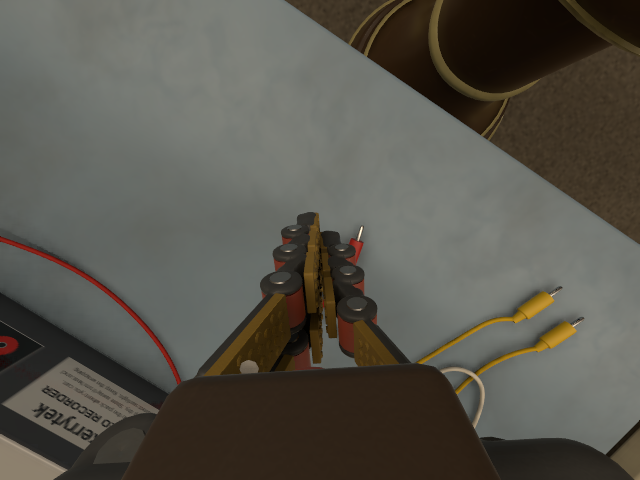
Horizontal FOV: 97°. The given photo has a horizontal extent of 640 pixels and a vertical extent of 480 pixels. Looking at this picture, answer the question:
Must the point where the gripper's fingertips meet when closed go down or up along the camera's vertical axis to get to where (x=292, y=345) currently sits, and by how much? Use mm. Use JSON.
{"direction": "down", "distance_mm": 30}

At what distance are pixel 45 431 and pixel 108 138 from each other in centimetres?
22.2

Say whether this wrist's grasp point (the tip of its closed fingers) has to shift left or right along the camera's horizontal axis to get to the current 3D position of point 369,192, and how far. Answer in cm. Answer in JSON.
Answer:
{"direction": "right", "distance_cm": 4.2}

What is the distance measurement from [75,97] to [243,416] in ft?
0.998

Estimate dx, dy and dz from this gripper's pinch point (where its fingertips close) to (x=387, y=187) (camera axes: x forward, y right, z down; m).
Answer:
(0.072, 0.057, -0.054)

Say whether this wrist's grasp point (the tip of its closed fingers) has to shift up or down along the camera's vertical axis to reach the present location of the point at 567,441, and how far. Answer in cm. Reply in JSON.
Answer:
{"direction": "down", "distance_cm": 2.2}

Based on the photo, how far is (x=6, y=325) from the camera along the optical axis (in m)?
0.240

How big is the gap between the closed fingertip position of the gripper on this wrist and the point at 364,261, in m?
0.095

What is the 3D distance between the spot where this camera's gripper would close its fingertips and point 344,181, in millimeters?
95

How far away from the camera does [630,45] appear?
23.3 centimetres

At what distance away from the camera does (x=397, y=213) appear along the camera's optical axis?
246 millimetres

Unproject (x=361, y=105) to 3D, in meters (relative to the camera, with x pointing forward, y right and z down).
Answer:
(0.228, 0.033, -0.108)

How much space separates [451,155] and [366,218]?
0.284 feet

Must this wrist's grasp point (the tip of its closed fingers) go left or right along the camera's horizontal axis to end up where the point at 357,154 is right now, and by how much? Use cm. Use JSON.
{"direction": "right", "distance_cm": 3.1}

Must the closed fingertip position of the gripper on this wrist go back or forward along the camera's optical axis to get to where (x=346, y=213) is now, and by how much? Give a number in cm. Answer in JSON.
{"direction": "forward", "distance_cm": 7.7}

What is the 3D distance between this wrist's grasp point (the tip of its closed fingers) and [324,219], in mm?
83

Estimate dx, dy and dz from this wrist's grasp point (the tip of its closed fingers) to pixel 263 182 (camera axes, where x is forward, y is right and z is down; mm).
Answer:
(72, -48, -58)

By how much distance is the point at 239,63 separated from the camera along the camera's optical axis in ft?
0.728

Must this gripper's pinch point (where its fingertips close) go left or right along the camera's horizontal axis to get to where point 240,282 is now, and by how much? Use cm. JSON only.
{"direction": "left", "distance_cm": 7.3}

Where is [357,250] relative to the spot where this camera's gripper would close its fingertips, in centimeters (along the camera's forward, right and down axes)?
(7.2, 3.1, -0.1)
